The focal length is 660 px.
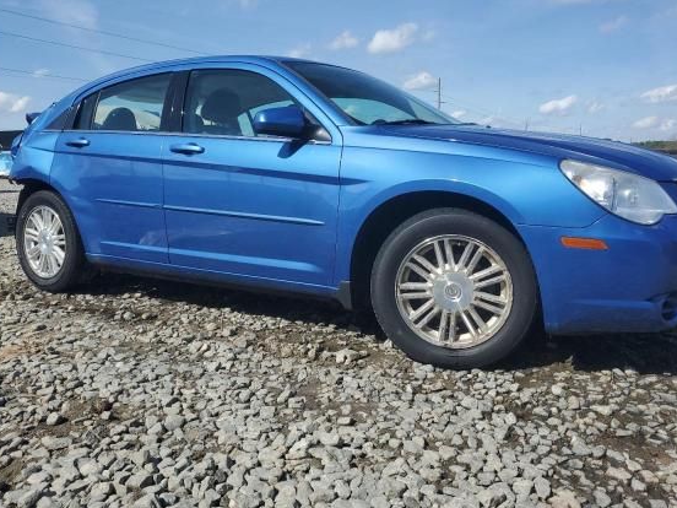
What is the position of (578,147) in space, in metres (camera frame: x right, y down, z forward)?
(1.23, -0.54, 3.37)

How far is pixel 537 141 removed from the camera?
11.4 ft

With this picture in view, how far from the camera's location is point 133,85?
4.79 meters

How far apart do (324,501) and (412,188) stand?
5.64ft

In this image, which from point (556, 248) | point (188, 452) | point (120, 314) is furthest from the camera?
point (120, 314)

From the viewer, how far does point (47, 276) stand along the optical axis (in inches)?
199

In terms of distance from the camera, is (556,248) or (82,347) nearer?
(556,248)

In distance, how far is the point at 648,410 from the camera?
289 centimetres

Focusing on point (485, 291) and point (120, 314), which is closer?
point (485, 291)

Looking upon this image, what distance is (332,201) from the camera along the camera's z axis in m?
3.63

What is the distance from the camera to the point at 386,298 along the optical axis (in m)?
3.54

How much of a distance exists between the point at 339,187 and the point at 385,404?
4.00 ft

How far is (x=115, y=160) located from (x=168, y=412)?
2.22 meters

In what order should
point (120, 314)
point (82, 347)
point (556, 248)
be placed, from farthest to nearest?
point (120, 314) → point (82, 347) → point (556, 248)

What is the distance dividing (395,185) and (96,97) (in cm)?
273

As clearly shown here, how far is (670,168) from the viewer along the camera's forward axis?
340cm

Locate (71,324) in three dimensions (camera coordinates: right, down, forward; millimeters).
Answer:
(-1713, 453, 4316)

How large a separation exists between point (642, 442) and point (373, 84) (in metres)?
2.98

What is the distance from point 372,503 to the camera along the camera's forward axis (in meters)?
2.19

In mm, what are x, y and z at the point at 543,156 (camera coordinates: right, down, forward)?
(993, -472, 3186)

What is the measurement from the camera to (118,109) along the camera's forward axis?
4.80 m

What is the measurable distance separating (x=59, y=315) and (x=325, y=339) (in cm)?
190

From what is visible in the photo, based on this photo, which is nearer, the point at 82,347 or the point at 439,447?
the point at 439,447
